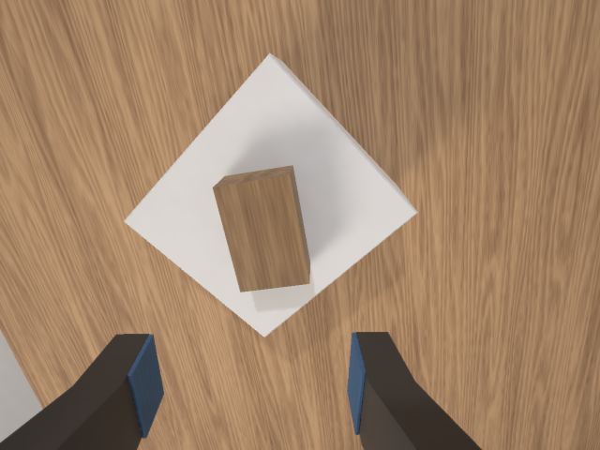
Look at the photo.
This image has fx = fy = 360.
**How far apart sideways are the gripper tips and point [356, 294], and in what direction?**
right: 55 mm

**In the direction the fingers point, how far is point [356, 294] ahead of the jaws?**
127 mm

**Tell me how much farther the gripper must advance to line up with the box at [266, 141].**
81 mm

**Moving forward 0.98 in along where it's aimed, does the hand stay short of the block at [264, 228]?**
yep

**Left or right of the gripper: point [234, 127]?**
left

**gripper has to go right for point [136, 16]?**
nope

